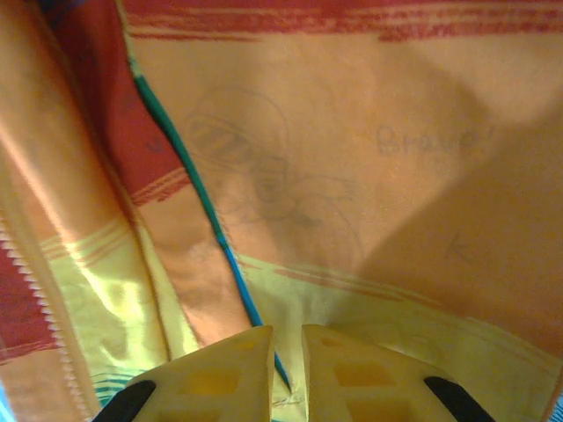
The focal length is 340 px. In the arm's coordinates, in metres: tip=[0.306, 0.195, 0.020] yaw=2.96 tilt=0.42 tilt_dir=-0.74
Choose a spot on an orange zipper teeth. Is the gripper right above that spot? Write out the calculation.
Orange zipper teeth: at (6, 241)
Where the gripper would land: (291, 337)
Error right in the picture ≈ -0.092 m
Error up in the picture ≈ 0.024 m
Picture right, in the arm's axes = (cos(yaw), sin(yaw)) = (cos(2.96), sin(2.96)) = (-0.984, 0.181)
Picture up, in the arm's axes = (-sin(yaw), cos(yaw)) = (-0.181, -0.984)
Move = error right × picture right + error up × picture up = -0.092 × (-0.984, 0.181) + 0.024 × (-0.181, -0.984) = (0.086, -0.040) m
Target = tip + move = (0.306, 0.195) + (0.086, -0.040) = (0.392, 0.155) m
Distance to move = √(0.086² + (-0.040)²) = 0.095 m
Lined up (within 0.02 m)? 0.095 ≥ 0.02, so no
